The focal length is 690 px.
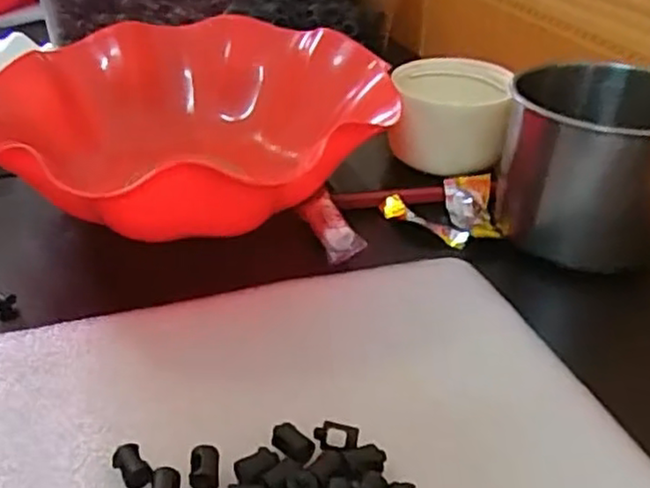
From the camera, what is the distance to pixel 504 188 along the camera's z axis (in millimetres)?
373

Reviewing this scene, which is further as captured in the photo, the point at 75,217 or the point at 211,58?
the point at 211,58

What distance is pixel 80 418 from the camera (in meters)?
0.248

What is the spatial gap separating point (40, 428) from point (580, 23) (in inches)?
15.06

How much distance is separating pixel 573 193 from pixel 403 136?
0.310 ft

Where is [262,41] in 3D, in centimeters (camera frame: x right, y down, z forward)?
(-4.2, -13.5, 45.4)

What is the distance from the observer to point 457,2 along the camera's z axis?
0.536m

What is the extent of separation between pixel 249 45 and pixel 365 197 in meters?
0.147

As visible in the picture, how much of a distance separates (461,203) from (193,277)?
0.151 meters

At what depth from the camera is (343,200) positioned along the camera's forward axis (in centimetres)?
38.8

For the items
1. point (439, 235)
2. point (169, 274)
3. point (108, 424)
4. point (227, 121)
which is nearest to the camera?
point (108, 424)

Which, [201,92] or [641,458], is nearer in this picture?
[641,458]

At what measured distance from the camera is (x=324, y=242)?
0.355 m

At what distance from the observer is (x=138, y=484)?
224mm

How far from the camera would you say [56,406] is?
0.251m

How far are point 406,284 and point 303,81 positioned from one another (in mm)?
164

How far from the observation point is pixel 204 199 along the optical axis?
29.4cm

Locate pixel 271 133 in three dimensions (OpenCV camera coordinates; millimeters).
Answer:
(-34, -69, 427)

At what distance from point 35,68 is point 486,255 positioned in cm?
27.6

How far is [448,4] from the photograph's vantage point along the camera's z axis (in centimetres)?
54.7

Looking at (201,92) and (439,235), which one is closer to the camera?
(439,235)

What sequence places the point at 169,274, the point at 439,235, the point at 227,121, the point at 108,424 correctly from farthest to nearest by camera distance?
1. the point at 227,121
2. the point at 439,235
3. the point at 169,274
4. the point at 108,424

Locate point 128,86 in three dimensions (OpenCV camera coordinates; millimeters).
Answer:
(-131, -105, 439)
